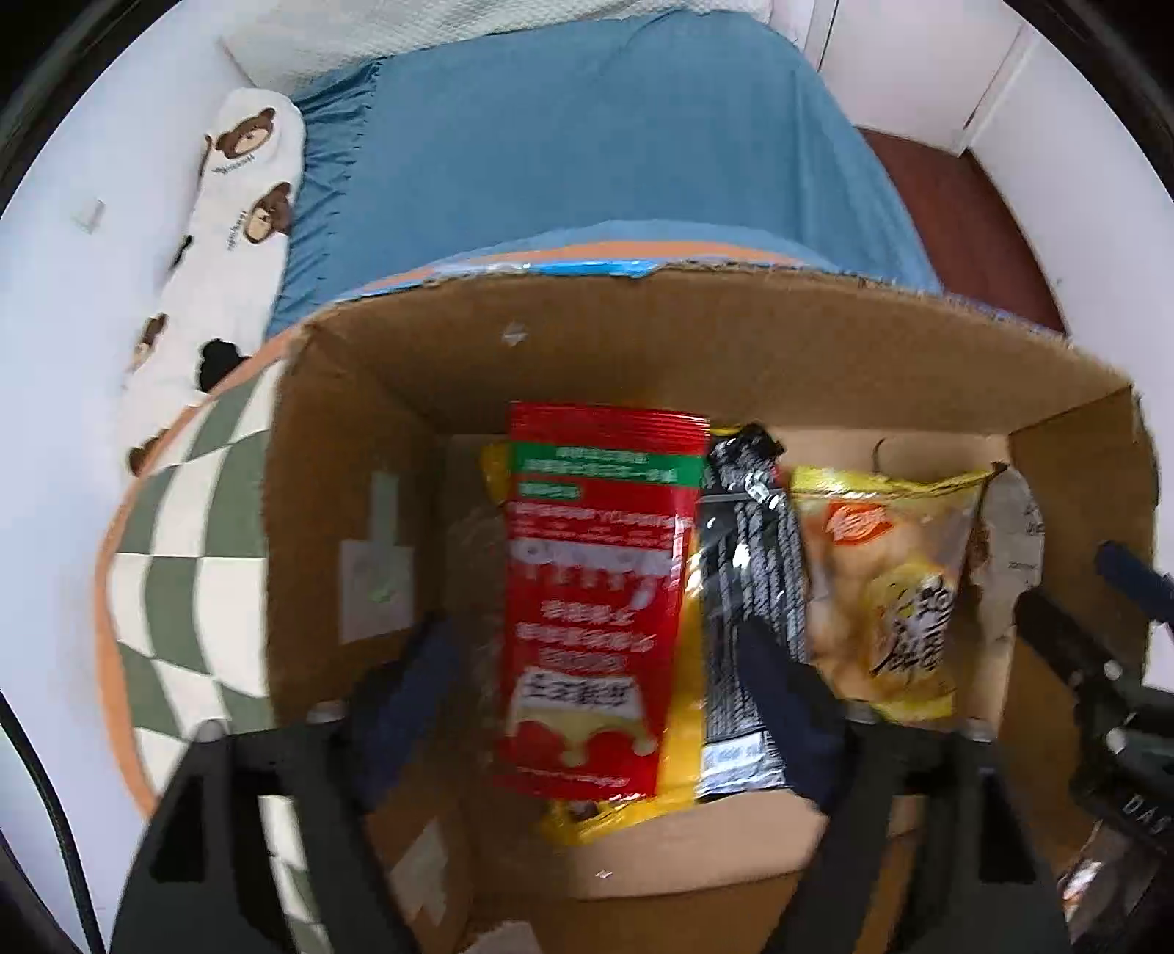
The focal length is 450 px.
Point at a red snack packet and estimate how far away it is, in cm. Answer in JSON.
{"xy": [605, 485], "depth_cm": 13.1}
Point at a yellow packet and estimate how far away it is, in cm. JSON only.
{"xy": [882, 541], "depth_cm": 14.1}
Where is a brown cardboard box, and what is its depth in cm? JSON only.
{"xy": [837, 362], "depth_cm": 11.4}
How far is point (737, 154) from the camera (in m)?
0.567
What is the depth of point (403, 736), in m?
0.079
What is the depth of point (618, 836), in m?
0.166
